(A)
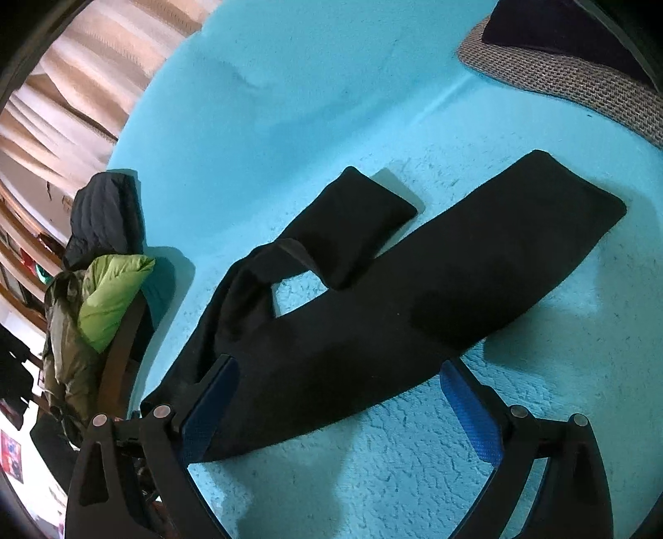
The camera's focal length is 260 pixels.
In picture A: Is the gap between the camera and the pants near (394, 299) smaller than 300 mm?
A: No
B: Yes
B
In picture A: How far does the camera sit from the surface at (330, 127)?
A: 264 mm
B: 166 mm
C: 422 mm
C
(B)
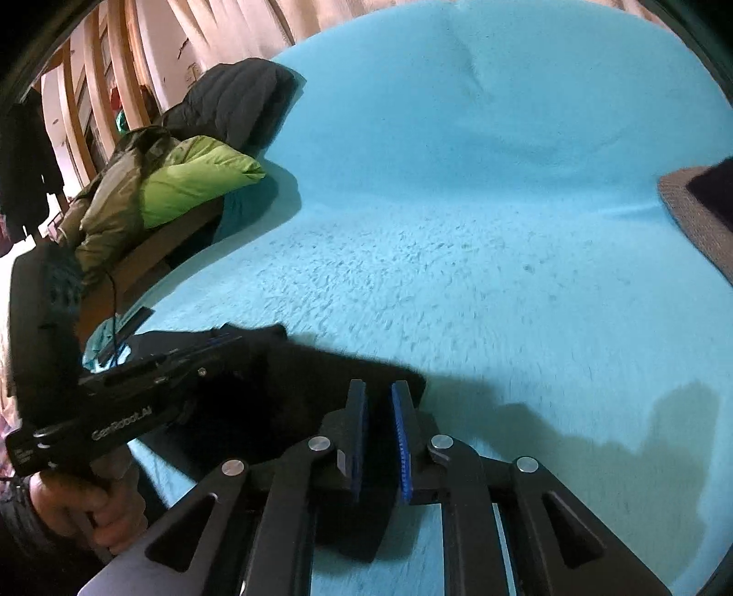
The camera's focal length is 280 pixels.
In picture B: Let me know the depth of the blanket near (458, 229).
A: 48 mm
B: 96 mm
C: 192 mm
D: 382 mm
D
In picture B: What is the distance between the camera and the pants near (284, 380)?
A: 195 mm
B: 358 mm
A
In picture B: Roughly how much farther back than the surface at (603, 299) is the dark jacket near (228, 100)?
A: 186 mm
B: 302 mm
B
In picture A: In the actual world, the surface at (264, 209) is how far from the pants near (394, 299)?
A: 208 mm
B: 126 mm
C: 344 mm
C
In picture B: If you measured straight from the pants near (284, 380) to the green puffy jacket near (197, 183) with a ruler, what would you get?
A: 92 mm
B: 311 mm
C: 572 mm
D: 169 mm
C
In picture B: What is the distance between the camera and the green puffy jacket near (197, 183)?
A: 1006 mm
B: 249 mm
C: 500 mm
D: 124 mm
C
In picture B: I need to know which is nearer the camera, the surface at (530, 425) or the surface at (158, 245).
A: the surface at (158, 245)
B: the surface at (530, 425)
B
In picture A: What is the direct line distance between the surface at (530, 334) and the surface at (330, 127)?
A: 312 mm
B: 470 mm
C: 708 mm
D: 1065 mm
B
